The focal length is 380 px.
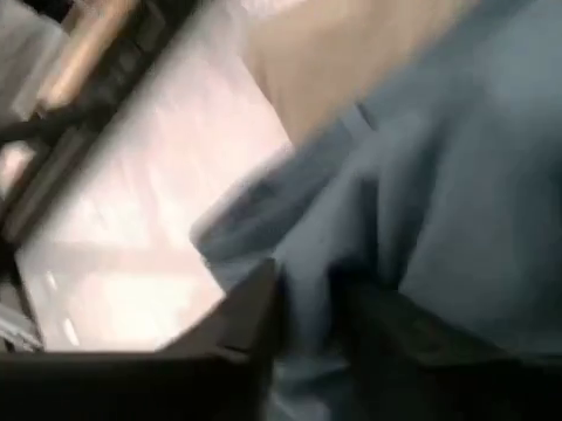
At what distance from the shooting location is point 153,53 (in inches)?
14.53

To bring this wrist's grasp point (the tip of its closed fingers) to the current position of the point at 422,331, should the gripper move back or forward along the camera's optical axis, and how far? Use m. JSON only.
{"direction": "back", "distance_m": 0.044}

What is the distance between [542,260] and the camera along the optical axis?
0.355 ft

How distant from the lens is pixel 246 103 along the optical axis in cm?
30.6

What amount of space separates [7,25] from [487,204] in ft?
2.196

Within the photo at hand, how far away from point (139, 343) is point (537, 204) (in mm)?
314

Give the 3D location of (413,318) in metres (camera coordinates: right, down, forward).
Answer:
(0.024, 0.020, 0.070)

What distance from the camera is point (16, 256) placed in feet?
1.449

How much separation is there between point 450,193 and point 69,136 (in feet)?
1.314

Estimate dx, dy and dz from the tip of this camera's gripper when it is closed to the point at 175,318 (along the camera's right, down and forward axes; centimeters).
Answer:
(-9.5, 7.1, 20.0)

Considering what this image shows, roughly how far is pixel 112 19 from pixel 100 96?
0.076m

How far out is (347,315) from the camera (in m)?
0.078

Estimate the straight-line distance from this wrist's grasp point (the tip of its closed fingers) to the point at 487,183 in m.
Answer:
0.060

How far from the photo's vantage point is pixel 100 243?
373mm

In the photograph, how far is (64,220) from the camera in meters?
0.410

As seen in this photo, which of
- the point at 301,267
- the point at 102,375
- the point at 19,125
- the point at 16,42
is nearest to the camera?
the point at 102,375

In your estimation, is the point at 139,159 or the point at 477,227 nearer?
the point at 477,227

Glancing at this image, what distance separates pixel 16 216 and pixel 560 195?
50.4 centimetres

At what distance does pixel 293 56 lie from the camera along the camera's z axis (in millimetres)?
257

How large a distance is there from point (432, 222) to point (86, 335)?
14.42 inches

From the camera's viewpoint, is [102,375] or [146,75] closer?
[102,375]

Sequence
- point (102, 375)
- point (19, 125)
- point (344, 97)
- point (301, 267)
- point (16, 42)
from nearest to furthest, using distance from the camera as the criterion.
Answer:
1. point (102, 375)
2. point (301, 267)
3. point (344, 97)
4. point (19, 125)
5. point (16, 42)

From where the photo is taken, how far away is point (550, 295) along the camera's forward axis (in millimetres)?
108

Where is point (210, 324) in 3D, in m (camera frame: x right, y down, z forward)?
(-0.012, 0.020, 0.066)

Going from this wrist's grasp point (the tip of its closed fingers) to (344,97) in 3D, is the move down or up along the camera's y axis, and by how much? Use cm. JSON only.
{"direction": "up", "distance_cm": 9.2}

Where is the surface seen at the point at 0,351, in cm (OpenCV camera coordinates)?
(-33.1, 16.7, 43.0)

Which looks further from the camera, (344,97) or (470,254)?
(344,97)
